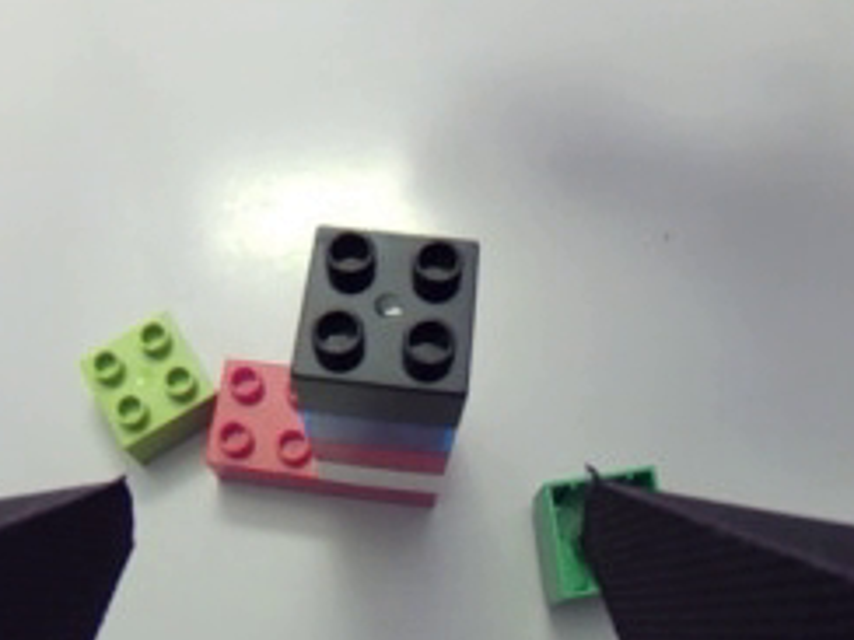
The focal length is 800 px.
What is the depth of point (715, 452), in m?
0.22
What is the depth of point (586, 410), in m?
0.23
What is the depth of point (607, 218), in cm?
26.0
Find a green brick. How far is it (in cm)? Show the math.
Location: (152, 386)
Edges: (123, 337), (180, 437)
Apparent span = √((180 - 123)² + (437 - 337)²) = 115 px
Physical span ≈ 3.3 cm
Depth = focal length × physical span / apparent span = 800 × 3.3 / 115 = 23.0 cm
